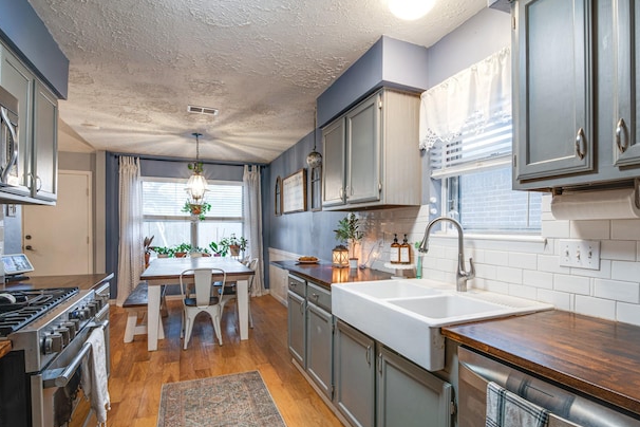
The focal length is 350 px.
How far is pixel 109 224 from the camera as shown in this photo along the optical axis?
5424 mm

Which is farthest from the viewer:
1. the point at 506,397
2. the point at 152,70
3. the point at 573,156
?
the point at 152,70

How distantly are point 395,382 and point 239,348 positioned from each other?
7.48 ft

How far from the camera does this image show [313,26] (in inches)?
81.8

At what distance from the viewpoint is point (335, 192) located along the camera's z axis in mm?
2831

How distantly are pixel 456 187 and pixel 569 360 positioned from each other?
4.63 feet

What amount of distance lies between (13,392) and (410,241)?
6.93 feet

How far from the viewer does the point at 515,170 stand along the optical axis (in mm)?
1325

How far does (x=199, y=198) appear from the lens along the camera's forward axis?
4.37 meters

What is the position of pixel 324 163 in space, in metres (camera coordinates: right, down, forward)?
(0.04, -0.43, 3.03)

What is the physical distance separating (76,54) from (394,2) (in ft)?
6.95

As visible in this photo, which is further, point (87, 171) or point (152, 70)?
point (87, 171)

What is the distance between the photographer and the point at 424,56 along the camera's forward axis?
2.29 metres

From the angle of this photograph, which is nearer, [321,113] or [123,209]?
[321,113]

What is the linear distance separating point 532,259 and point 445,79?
1174 millimetres

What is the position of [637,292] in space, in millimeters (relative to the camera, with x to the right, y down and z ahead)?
(1123, 279, 1222)

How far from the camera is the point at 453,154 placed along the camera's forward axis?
7.10ft

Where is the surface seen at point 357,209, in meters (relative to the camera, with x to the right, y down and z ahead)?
(0.32, -0.03, 2.94)

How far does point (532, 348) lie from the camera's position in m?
1.01

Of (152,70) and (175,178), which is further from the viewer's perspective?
(175,178)

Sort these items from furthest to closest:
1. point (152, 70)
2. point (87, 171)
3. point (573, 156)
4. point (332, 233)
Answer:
1. point (87, 171)
2. point (332, 233)
3. point (152, 70)
4. point (573, 156)

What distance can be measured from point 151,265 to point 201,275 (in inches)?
51.3

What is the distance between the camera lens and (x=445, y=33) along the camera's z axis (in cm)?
212
